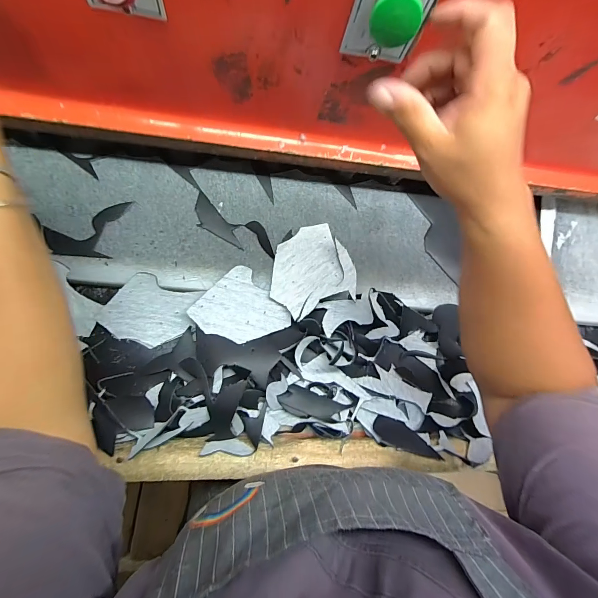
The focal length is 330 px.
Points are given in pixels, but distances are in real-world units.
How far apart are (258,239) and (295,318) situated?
122 millimetres

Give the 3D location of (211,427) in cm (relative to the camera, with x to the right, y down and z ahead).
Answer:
(-10.9, 15.9, 40.6)

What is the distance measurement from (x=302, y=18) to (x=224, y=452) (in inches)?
17.58

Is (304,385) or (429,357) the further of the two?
(429,357)

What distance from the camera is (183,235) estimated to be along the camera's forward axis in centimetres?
44.3

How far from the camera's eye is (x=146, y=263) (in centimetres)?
42.6

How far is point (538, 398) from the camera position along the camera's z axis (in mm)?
285

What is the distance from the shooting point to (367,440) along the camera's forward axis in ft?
1.424

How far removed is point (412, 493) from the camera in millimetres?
247

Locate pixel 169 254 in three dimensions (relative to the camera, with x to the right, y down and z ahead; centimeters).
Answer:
(-17.2, -6.0, 43.5)

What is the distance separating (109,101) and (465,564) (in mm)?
522

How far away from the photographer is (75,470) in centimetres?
22.4

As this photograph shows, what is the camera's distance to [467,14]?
0.196 meters

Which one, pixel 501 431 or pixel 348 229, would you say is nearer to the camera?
pixel 501 431

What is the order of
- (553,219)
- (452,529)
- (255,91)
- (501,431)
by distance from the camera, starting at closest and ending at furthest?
1. (452,529)
2. (501,431)
3. (255,91)
4. (553,219)

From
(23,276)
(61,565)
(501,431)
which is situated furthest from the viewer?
(501,431)

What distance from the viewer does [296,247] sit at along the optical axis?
1.503 feet

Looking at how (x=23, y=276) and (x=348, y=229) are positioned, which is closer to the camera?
(x=23, y=276)

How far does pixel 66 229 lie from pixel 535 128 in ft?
2.671

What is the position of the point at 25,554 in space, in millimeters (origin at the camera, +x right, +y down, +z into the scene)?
(-152, 142, 182)

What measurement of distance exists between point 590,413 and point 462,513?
0.129 meters

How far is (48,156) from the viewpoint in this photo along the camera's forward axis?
16.95 inches

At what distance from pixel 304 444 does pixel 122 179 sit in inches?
16.76
